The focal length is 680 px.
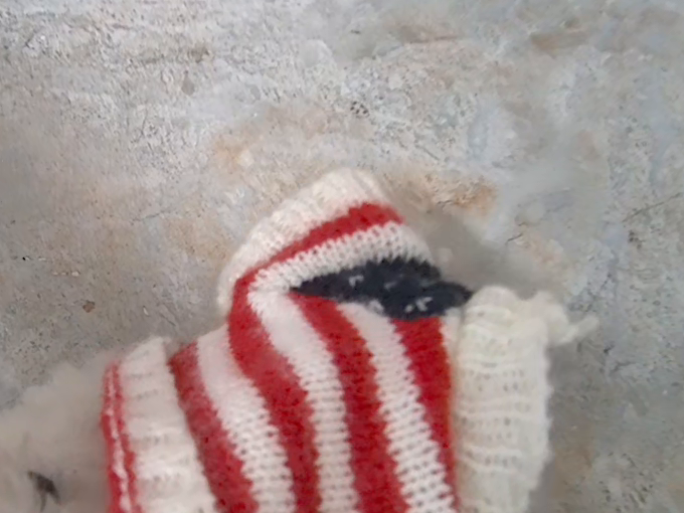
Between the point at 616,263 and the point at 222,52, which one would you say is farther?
the point at 222,52

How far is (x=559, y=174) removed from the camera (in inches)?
9.22

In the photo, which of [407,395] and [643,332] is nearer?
[407,395]

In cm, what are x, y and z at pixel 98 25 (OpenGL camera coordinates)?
(-9.2, 8.0, -24.7)

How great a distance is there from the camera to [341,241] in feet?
0.59

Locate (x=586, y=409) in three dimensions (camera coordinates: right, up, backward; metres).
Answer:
(0.064, -0.041, -0.207)

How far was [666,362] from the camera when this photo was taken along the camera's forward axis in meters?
0.21

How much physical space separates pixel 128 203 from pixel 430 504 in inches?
5.24

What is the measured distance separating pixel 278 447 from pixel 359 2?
16.3 cm

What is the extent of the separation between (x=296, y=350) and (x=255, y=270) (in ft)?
0.09

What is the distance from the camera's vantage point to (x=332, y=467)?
0.487ft

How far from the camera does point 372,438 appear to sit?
0.505ft

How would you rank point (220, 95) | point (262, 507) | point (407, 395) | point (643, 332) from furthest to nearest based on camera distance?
point (220, 95) → point (643, 332) → point (407, 395) → point (262, 507)

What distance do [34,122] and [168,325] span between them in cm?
9.0

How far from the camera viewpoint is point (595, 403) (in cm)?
20.8

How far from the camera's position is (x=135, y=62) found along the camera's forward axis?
0.24m

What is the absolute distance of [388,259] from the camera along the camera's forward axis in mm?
181

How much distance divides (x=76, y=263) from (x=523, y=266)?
0.14m

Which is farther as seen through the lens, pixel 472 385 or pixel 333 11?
pixel 333 11

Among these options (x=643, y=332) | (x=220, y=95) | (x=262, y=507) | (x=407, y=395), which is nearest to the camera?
(x=262, y=507)

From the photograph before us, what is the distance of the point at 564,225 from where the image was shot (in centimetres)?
22.8

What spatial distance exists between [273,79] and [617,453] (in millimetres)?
149

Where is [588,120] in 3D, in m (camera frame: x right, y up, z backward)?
(0.072, 0.038, -0.242)
